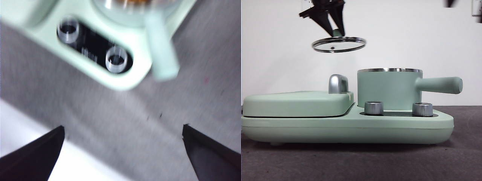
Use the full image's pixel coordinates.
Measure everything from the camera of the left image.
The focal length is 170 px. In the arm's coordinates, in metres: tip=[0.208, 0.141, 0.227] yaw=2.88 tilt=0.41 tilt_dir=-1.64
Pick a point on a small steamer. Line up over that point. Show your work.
Small steamer: at (160, 46)
Going straight down, the gripper lands at: (132, 108)
Error right in the picture ≈ 0.036 m
Error up in the picture ≈ 0.085 m
Picture right, in the arm's axes = (cos(yaw), sin(yaw)) = (cos(2.88), sin(2.88)) = (-0.966, 0.259)
Picture up, in the arm's axes = (-sin(yaw), cos(yaw)) = (-0.259, -0.966)
Move = error right × picture right + error up × picture up = 0.036 × (-0.966, 0.259) + 0.085 × (-0.259, -0.966) = (-0.057, -0.073) m
Goal = tip + move = (0.208, 0.141) + (-0.057, -0.073) = (0.151, 0.068) m
Length of the move = √((-0.057)² + (-0.073)²) = 0.093 m
Already lined up (within 0.02 m)? 0.093 ≥ 0.02, so no
